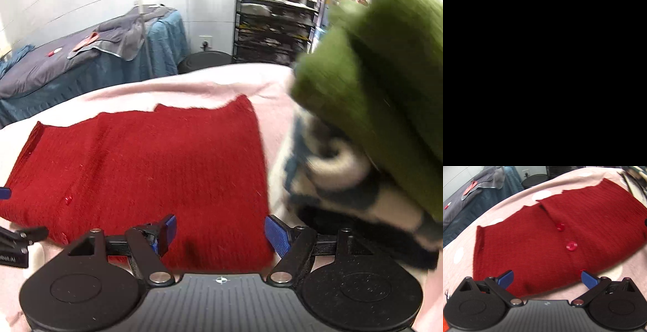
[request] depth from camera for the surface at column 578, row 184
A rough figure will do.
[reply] 330 mm
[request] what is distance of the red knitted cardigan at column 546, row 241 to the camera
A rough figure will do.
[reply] 237 mm
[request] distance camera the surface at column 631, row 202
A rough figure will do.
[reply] 188 mm
